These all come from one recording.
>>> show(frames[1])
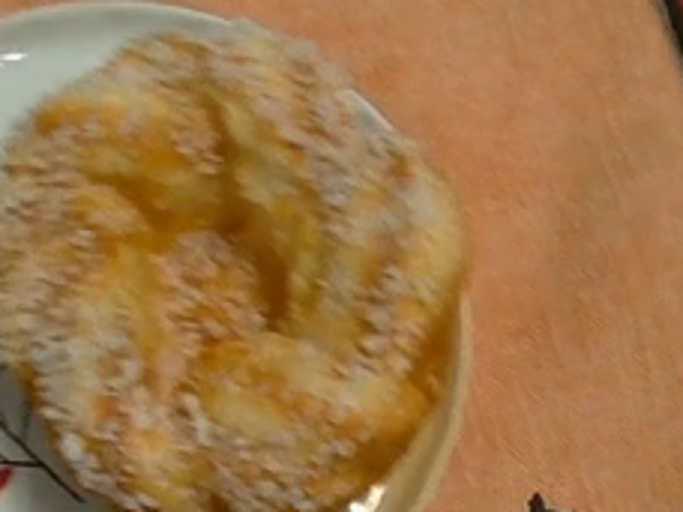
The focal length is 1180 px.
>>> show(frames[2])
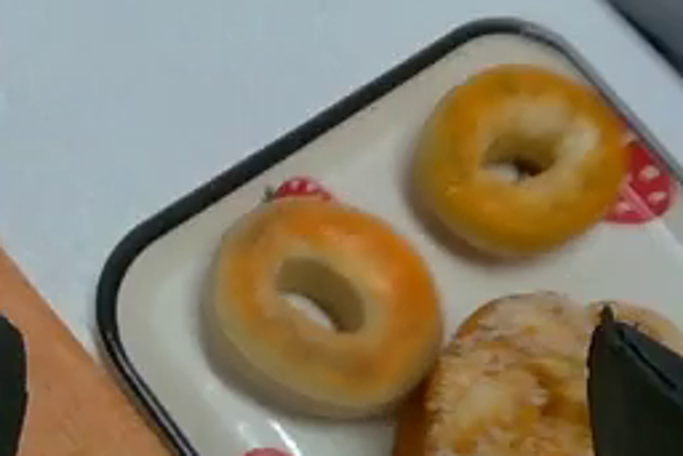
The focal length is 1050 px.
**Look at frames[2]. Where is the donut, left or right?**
right

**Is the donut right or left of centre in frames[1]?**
left

